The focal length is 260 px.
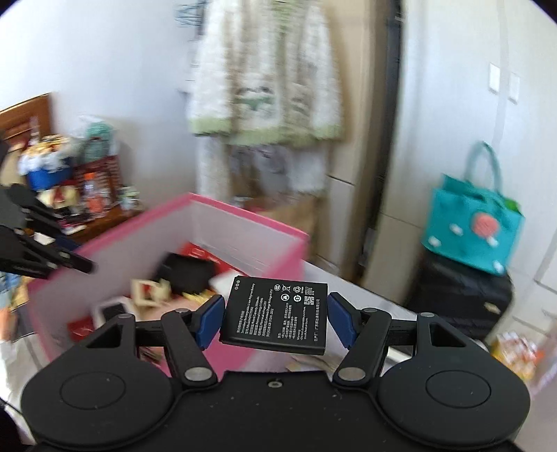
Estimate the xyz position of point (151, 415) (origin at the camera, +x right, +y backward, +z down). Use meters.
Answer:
(-0.025, -0.041, 0.036)

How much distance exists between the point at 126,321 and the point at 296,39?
1.000 metres

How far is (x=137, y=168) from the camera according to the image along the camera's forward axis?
1210 millimetres

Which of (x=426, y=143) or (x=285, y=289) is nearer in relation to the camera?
(x=285, y=289)

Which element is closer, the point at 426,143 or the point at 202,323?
the point at 202,323

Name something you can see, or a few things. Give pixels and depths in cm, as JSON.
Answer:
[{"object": "flat black battery", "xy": [277, 313], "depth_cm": 13.0}, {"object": "pink box", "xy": [244, 229], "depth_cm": 36.7}]

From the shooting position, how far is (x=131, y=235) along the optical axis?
32.4 cm

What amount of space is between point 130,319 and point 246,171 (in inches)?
58.17

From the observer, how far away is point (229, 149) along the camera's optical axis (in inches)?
34.70

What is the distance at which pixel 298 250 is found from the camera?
0.295 meters

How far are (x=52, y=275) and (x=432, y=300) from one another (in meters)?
0.918

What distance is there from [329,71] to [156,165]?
999 mm

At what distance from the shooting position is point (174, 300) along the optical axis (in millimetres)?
327

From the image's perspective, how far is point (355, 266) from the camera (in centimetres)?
142.2

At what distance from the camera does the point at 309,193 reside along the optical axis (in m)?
1.171

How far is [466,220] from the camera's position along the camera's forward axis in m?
0.590

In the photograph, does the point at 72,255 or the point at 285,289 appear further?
the point at 72,255

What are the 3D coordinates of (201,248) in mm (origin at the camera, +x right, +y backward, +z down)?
(-121, -422, 11)
